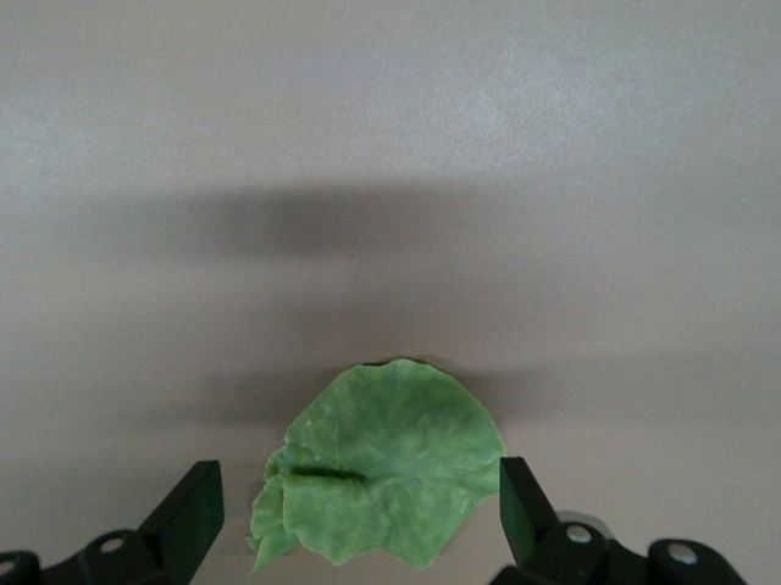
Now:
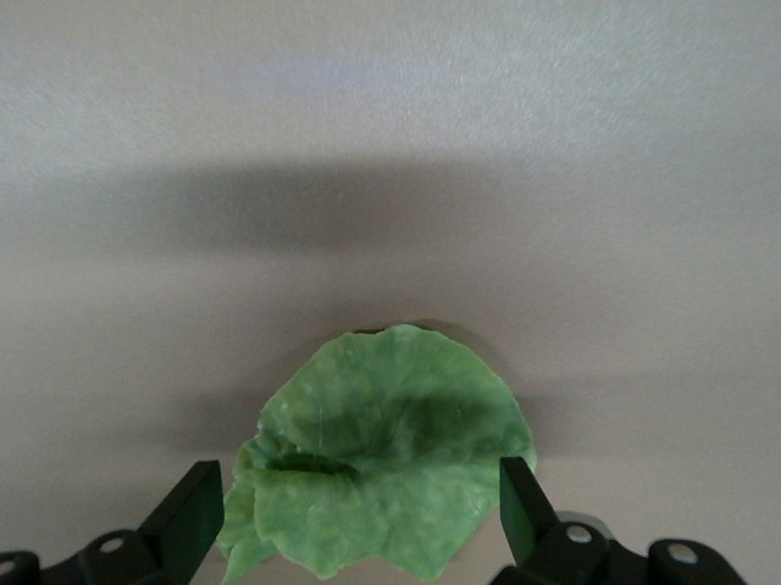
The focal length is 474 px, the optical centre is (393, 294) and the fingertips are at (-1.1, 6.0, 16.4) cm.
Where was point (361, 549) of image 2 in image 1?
[367, 541]
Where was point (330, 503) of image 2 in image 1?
[343, 502]
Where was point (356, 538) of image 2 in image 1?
[364, 531]
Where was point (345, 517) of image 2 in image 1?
[355, 514]
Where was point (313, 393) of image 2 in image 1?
[330, 412]
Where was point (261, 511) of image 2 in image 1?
[288, 508]
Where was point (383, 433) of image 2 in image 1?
[386, 445]
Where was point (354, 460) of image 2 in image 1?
[363, 467]
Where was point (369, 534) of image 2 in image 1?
[374, 529]
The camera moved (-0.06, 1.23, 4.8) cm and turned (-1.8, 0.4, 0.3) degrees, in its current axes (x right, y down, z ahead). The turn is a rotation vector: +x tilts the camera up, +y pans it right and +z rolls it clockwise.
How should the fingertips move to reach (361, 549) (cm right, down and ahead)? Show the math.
Same point in image 1: (367, 541)
Lens distortion: small
Corrected for the turn = (367, 541) rotated by (1.8, -0.4, -0.3) degrees = (365, 523)
Shift in y = 523 - 549 = -26 px
Pixels from centre = 523 - 294 = 229 px
Depth = (focal length * move down - pixels from centre * move ahead) / shift = (474 * 1.23 - 229 * 4.8) / (-26) = (583.02 - 1099.2) / (-26) = -516.18 / (-26) = 19.9 cm
Right of the camera = (x - centre x) * depth / focal length = (361 - 393) * 19.9 / 474 = -1.3 cm
Down from the camera = (y - centre y) * depth / focal length = (549 - 294) * 19.9 / 474 = 10.7 cm
From the fingertips = (right, down, depth) - fingertips = (-1.3, 10.7, 19.9) - (-1.1, 6.0, 16.4) = (-0.2, 4.7, 3.5) cm
Is that point where the fingertips would close? no
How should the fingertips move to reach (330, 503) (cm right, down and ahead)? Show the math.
Same point in image 1: (343, 502)
Lens distortion: small
Corrected for the turn = (343, 502) rotated by (1.8, -0.4, -0.3) degrees = (341, 485)
Shift in y = 485 - 503 = -18 px
Pixels from centre = 485 - 294 = 191 px
Depth = (focal length * move down - pixels from centre * move ahead) / shift = (474 * 1.23 - 191 * 4.8) / (-18) = (583.02 - 916.8) / (-18) = -333.78 / (-18) = 18.5 cm
Right of the camera = (x - centre x) * depth / focal length = (330 - 393) * 18.5 / 474 = -2.5 cm
Down from the camera = (y - centre y) * depth / focal length = (503 - 294) * 18.5 / 474 = 8.2 cm
From the fingertips = (right, down, depth) - fingertips = (-2.5, 8.2, 18.5) - (-1.1, 6.0, 16.4) = (-1.4, 2.2, 2.1) cm
Is that point where the fingertips would close? no
